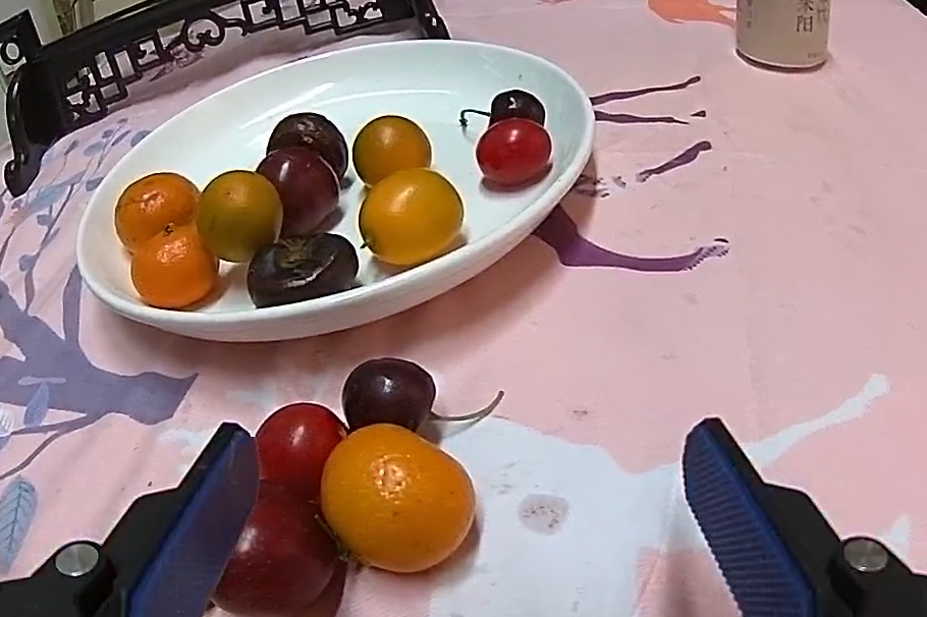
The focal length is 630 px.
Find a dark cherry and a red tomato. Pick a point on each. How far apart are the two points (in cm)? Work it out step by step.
Dark cherry: pixel (388, 393), depth ~ 17.3 cm
Red tomato: pixel (298, 444), depth ~ 16.5 cm
Gap in the image plane ~ 2.8 cm
Depth gap = 17.3 - 16.5 = 0.8 cm
Total distance = sqrt(gap in the image plane**2 + depth gap**2) = sqrt(2.8**2 + 0.8**2) = 2.9 cm
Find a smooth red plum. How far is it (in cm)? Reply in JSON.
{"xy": [273, 563], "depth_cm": 13.5}
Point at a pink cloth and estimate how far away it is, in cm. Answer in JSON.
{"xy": [841, 250], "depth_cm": 21.9}
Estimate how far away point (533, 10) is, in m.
0.499
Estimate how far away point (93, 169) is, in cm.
40.4
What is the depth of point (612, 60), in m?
0.390
